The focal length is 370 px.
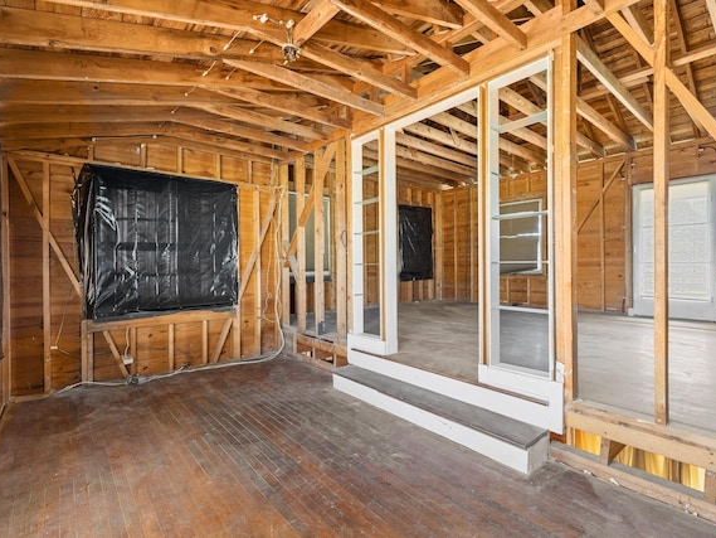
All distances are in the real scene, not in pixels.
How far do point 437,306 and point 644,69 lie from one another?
201 inches

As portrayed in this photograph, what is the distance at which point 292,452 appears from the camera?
286 cm

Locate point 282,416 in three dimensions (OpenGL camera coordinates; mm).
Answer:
(-730, -1421, -3549)

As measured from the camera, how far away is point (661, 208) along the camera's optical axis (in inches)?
92.2

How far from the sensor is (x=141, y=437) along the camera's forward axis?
124 inches

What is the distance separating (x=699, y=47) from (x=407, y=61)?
140 inches

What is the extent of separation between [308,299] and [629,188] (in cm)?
599

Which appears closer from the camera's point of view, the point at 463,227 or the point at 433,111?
the point at 433,111

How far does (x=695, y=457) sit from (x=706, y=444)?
0.11 meters

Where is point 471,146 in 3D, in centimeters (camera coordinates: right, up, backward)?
(183, 198, -602)

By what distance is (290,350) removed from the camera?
5.89 m

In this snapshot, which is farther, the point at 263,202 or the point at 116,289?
the point at 263,202

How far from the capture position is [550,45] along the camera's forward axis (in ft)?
9.06

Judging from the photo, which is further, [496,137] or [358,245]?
[358,245]

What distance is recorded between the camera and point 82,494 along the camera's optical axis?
237cm

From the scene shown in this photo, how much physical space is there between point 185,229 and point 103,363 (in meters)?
1.99

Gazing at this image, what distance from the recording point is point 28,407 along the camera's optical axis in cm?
384

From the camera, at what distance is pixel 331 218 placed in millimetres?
6937

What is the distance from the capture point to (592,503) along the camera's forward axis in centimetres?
224

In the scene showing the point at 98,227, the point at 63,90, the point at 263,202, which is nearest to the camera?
the point at 63,90

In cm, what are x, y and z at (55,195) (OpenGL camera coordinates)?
(-365, 88, -439)

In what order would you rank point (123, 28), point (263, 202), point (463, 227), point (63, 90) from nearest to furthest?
1. point (123, 28)
2. point (63, 90)
3. point (263, 202)
4. point (463, 227)

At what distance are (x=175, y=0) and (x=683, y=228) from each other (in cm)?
734
